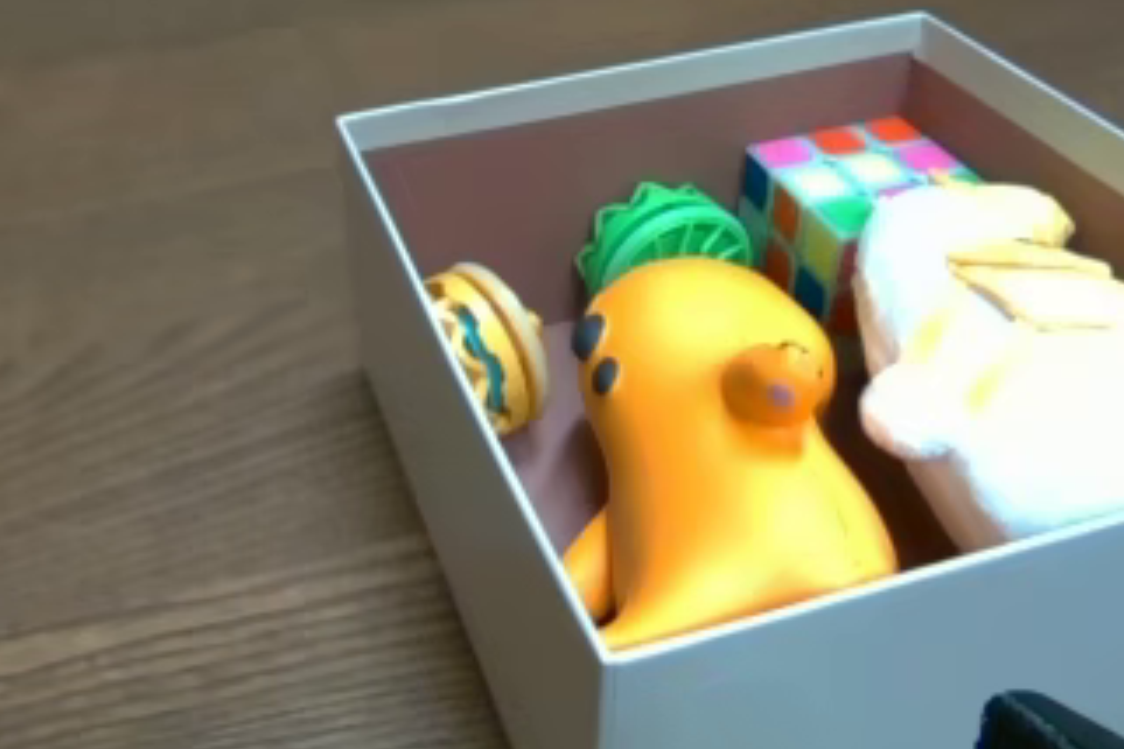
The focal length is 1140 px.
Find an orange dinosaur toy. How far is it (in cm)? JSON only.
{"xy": [719, 453], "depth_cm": 24.8}
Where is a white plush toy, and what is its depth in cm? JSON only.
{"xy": [1066, 376], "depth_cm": 24.4}
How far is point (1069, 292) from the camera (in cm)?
25.9
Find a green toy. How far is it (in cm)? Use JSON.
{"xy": [660, 236], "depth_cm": 33.9}
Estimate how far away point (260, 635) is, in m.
0.292
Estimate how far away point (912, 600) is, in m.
0.185
